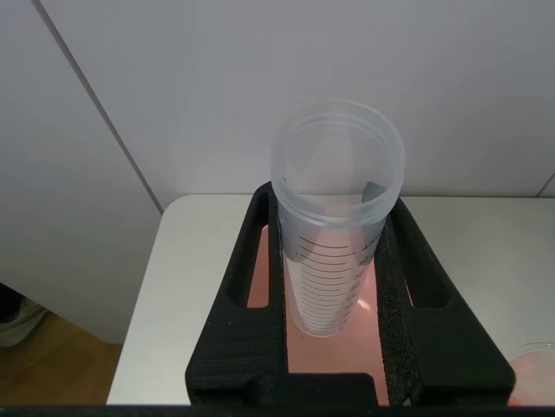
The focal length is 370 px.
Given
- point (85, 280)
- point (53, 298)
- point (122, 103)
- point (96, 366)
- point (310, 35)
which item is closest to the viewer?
point (310, 35)

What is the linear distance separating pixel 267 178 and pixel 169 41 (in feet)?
0.520

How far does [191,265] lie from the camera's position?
0.359m

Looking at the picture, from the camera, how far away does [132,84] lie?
0.286 m

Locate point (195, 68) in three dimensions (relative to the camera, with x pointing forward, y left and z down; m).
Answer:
(0.271, 0.059, -0.102)

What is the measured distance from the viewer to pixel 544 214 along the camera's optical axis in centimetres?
35.2

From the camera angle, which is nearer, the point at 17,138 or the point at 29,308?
the point at 17,138

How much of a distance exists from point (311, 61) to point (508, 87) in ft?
0.484

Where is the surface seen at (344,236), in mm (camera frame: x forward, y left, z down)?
(101, -18, 7)

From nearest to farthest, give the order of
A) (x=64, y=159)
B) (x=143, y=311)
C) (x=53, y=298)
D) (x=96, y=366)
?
(x=143, y=311) < (x=64, y=159) < (x=53, y=298) < (x=96, y=366)

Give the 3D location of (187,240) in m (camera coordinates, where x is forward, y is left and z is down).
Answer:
(0.375, 0.090, 0.032)

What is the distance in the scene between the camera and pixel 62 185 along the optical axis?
406mm

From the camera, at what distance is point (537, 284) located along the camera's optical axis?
31.6 centimetres

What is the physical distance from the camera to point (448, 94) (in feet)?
0.905

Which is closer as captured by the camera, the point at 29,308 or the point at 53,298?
the point at 53,298

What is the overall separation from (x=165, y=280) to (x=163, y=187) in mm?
100

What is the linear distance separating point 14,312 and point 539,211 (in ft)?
3.935

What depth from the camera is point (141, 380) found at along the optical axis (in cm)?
30.7

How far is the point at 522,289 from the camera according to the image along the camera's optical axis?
315 mm

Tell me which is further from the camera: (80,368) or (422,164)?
(80,368)

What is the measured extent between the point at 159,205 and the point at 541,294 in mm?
386

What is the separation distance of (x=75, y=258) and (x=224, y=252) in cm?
33.5

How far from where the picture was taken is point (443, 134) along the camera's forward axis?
0.308m
